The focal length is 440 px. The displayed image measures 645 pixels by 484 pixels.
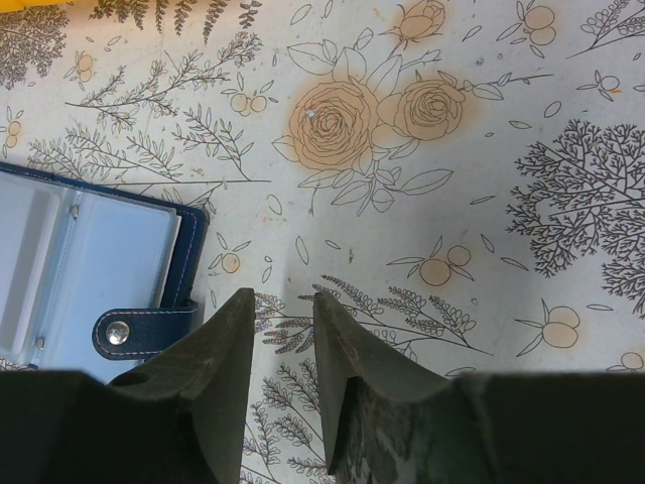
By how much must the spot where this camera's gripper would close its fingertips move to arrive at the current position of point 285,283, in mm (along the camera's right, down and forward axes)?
(-3, -2, 43)

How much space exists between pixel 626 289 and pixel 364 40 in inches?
5.57

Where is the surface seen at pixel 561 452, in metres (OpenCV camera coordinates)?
(0.016, 0.015, 0.031)

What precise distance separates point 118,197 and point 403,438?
201 millimetres

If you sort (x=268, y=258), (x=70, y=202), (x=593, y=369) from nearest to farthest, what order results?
(x=593, y=369) → (x=268, y=258) → (x=70, y=202)

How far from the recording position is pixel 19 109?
0.811 feet

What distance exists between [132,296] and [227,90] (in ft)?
0.359

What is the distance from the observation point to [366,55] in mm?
194

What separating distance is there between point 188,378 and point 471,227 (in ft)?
0.437

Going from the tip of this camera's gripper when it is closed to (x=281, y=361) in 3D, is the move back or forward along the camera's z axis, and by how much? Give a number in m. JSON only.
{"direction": "forward", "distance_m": 0.039}

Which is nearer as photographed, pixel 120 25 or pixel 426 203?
pixel 426 203

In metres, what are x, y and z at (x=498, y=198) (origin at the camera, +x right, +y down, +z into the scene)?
(0.067, -0.017, 0.173)

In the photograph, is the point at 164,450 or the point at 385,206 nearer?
the point at 164,450

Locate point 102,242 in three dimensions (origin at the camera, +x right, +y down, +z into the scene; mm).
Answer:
(-109, 0, 206)

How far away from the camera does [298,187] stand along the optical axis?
0.640 feet

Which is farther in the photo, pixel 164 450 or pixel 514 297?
pixel 514 297

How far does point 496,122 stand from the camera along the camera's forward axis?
0.177 m

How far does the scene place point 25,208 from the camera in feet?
0.723

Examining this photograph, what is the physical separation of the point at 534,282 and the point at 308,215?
9.2cm

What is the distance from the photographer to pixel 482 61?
0.181m

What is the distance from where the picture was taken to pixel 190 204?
0.208 meters

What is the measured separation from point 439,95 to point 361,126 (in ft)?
0.111

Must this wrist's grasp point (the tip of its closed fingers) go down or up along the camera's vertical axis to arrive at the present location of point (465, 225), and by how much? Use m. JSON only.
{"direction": "up", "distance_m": 0.026}

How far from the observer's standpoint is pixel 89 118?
0.760ft

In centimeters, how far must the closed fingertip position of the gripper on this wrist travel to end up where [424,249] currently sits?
6.4

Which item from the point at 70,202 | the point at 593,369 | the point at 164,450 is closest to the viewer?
the point at 164,450

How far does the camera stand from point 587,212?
16.5cm
